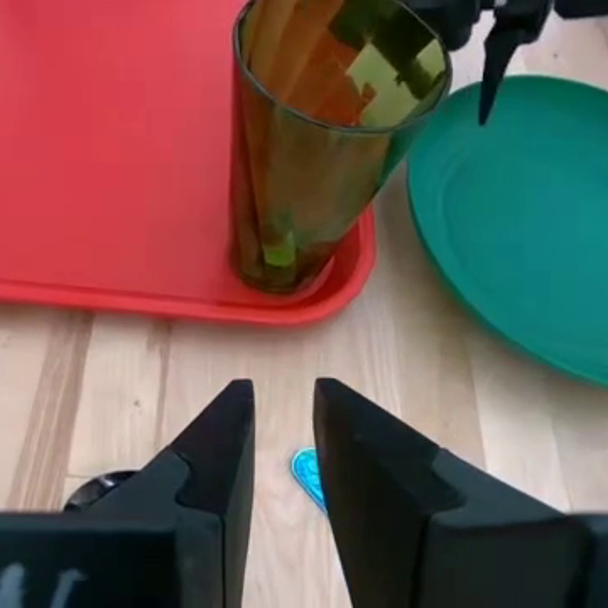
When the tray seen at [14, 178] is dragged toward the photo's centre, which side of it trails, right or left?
left
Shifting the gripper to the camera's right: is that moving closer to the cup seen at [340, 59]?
yes
